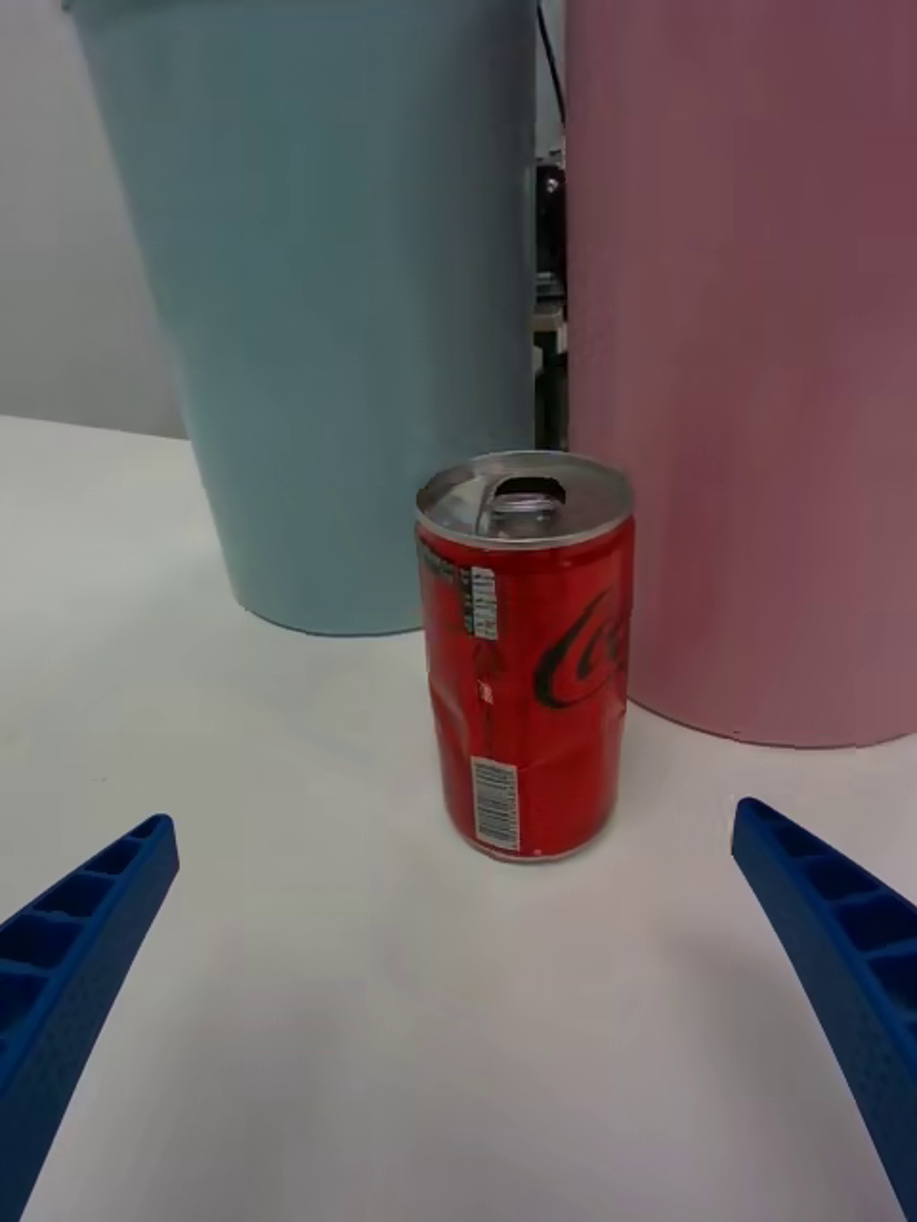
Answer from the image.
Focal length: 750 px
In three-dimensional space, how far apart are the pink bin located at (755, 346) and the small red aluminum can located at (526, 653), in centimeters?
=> 9.5 cm
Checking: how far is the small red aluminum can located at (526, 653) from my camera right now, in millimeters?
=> 170 mm
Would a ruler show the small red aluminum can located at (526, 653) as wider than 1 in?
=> Yes
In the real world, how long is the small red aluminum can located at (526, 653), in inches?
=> 4.4 in
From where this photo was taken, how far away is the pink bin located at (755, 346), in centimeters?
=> 18.2 cm
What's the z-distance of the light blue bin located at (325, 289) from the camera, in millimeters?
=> 239 mm
